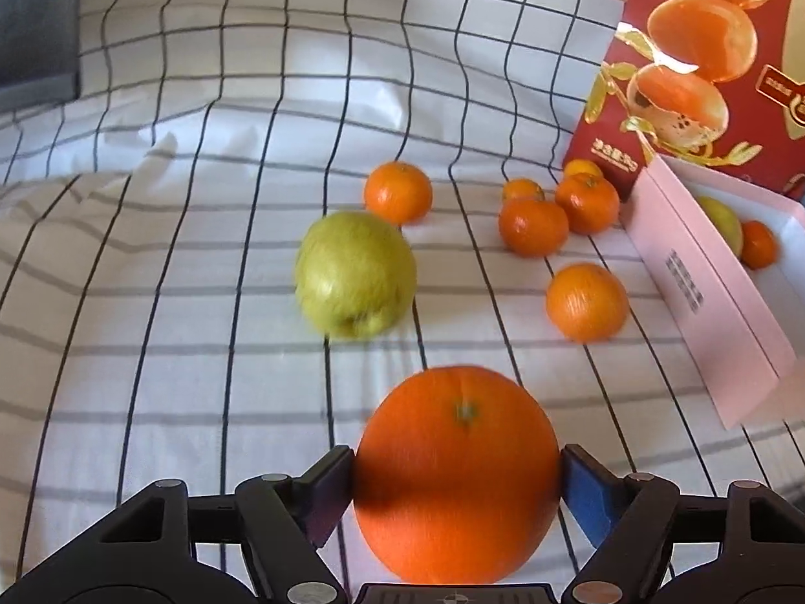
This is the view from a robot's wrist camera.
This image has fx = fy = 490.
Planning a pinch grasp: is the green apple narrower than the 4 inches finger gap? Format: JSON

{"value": true}

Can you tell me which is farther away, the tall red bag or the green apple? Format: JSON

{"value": "tall red bag"}

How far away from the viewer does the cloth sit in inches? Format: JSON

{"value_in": 11}

